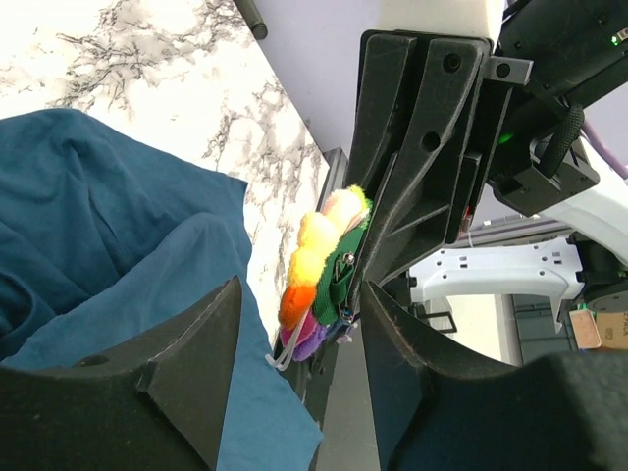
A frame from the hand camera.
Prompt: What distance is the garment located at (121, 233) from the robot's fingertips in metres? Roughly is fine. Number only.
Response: 0.22

